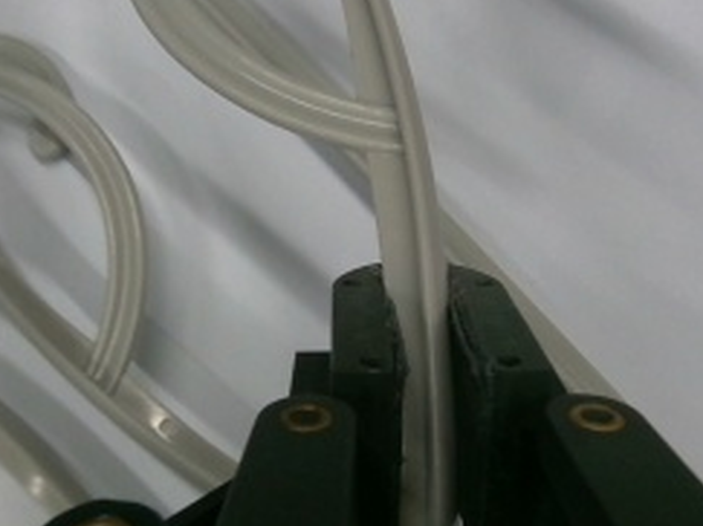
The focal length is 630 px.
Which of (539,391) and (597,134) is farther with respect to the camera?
(597,134)

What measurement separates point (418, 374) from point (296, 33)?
139mm

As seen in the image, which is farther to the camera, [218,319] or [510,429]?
[218,319]

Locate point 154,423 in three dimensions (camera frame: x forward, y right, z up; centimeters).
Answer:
(16.0, -5.0, -4.1)

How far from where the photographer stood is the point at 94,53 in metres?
0.197

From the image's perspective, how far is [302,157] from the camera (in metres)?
0.182

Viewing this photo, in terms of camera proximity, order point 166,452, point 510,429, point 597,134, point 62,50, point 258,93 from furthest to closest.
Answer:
point 62,50
point 597,134
point 166,452
point 258,93
point 510,429

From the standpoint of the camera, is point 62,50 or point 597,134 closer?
point 597,134

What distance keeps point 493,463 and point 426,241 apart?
1.33 inches

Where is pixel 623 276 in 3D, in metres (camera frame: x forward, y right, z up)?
(0.165, 0.072, -0.003)

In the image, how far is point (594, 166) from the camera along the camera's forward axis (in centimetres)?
17.5

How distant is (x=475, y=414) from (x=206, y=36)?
7.3 centimetres

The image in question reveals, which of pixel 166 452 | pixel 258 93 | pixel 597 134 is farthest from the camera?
pixel 597 134

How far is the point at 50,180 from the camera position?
0.184 metres

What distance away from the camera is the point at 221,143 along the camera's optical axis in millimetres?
185

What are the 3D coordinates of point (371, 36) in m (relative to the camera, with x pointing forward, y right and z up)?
(0.102, 0.003, 0.036)

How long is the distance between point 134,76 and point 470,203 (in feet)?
0.357

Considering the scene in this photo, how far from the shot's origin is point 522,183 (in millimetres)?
175

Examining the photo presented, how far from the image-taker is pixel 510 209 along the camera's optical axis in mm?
173

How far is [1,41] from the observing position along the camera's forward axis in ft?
0.650

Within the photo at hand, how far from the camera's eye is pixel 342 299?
9.4cm

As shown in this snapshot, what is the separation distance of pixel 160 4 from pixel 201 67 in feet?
0.046

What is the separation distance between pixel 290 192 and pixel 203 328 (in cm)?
4.5
